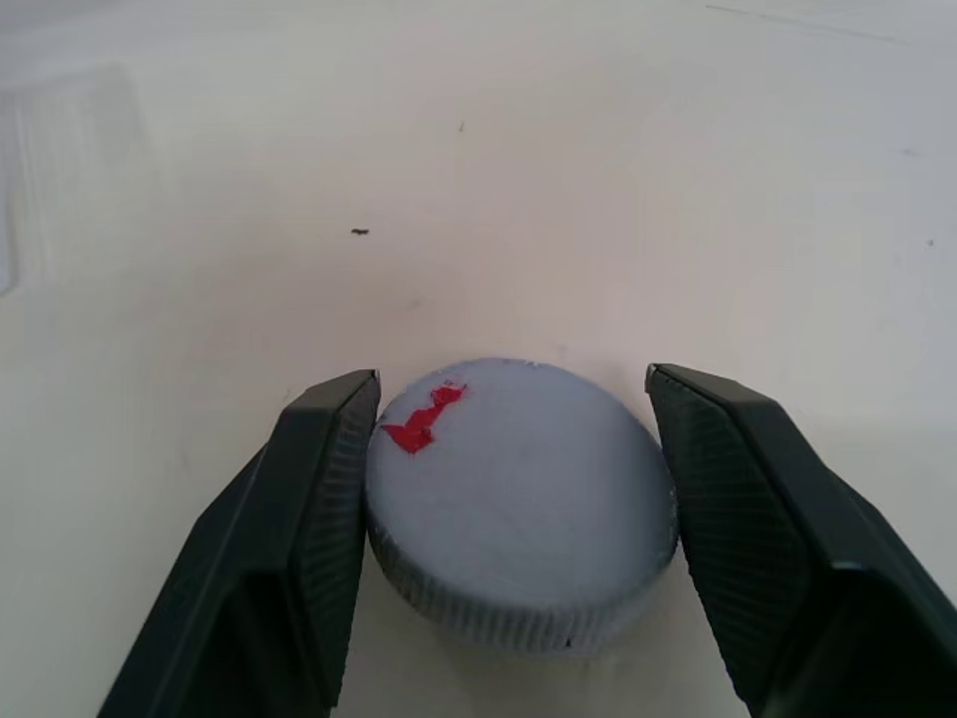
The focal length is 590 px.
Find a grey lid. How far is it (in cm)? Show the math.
Location: (516, 518)
Edge pixels: (367, 504), (676, 504)
Size in the image = 676 - 367 = 309 px
True size: about 4.4 cm
Depth = focal length * true size / size in the image = 590 * 4.4 / 309 = 8.4 cm
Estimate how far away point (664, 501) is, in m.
0.083
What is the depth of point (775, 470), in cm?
6.3
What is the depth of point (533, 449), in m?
0.088
